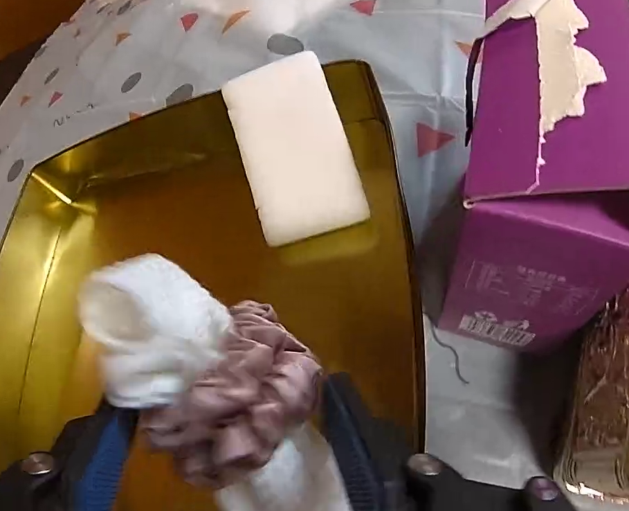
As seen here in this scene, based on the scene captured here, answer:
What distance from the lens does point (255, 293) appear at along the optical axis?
23.6cm

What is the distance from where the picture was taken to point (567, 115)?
0.089 m

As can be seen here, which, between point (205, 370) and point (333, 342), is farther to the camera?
point (333, 342)

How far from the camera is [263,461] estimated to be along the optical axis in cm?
9.6

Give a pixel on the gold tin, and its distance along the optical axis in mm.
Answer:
(19, 282), 266 mm

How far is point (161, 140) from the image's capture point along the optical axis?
0.925ft

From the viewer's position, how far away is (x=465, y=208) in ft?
0.341

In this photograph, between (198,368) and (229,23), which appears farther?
(229,23)

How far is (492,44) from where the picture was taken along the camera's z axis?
0.382ft

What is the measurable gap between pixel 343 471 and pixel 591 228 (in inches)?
3.32

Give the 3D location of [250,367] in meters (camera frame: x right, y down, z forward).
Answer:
(-0.015, 0.028, 0.102)

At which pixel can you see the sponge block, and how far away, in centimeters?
(295,151), 21.8 centimeters

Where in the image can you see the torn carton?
(558, 199)

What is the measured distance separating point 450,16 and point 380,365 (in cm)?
27.7

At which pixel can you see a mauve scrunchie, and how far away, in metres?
[247, 407], 0.096 metres

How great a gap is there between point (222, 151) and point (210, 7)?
22.9 centimetres

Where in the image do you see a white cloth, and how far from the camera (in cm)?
(157, 331), 9.5 cm

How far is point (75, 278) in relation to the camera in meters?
0.285

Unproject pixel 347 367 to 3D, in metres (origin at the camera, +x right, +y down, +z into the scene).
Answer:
(0.017, 0.054, 0.204)

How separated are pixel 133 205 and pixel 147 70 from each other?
17.5 cm

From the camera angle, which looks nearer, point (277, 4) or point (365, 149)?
point (365, 149)

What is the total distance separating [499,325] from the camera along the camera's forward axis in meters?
0.167
